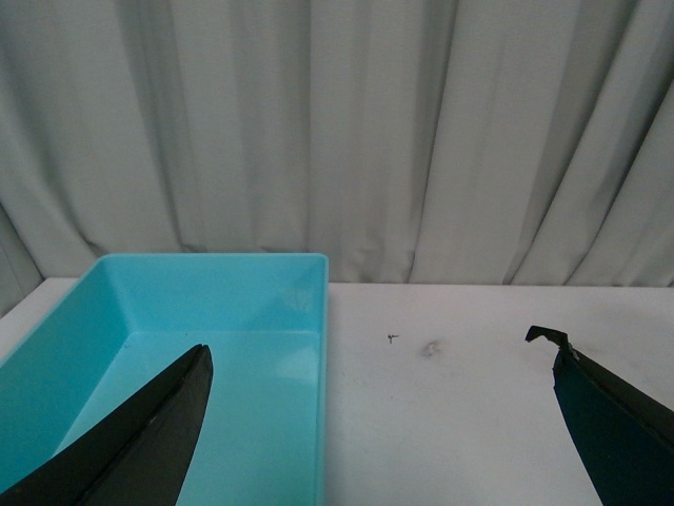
Along the approach direction, how far must the gripper still advance to reach the teal bin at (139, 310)? Tell me briefly. -> It's 12.0 inches.
The teal bin left of the gripper? -> yes
